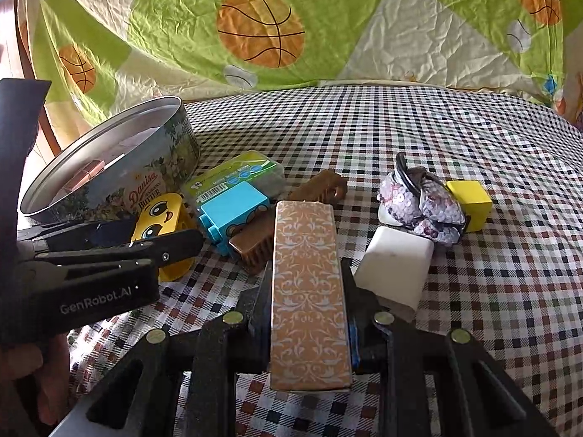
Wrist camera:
Question: Which side should I shove the checked cloth @ <503, 287> from, right or left, so it slides out of the frame across the closer side edge?
Answer: left

Question: If arms enter from the left and right edges of the photo and the nearer arm always does the grasp, should the right arm take the checked cloth @ <503, 287>?
Answer: yes

